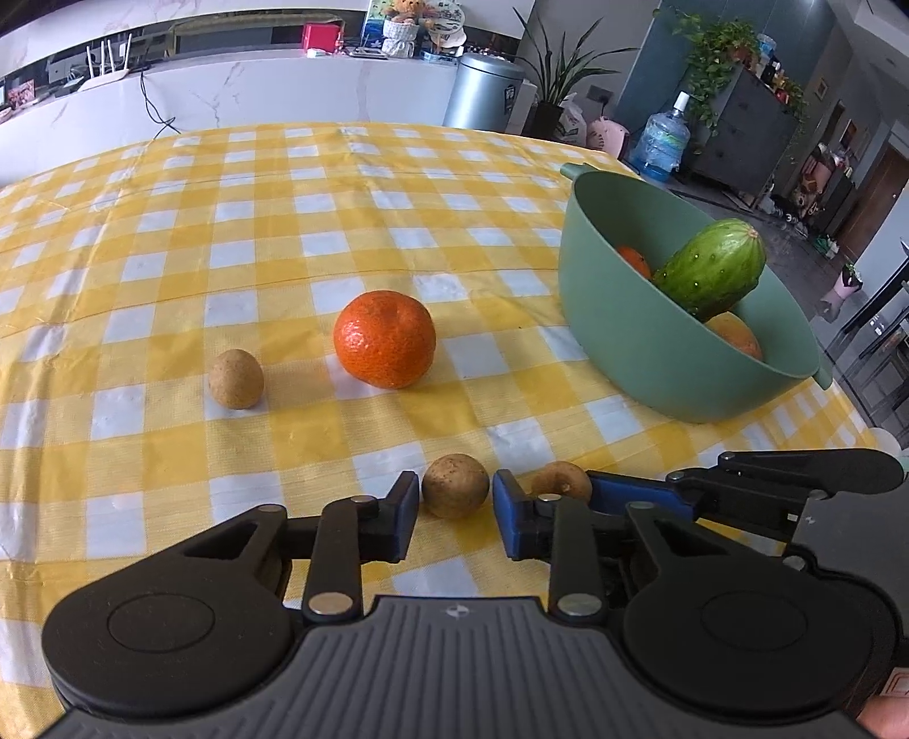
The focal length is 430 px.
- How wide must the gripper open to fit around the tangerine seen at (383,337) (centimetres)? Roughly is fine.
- Close to 5 cm.
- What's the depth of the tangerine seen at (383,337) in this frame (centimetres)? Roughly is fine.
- Looks like 17 cm.
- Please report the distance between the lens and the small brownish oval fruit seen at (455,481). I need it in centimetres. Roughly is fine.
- Depth: 15 cm.
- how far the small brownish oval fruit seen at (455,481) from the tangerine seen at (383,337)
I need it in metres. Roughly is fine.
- It's about 0.07 m.
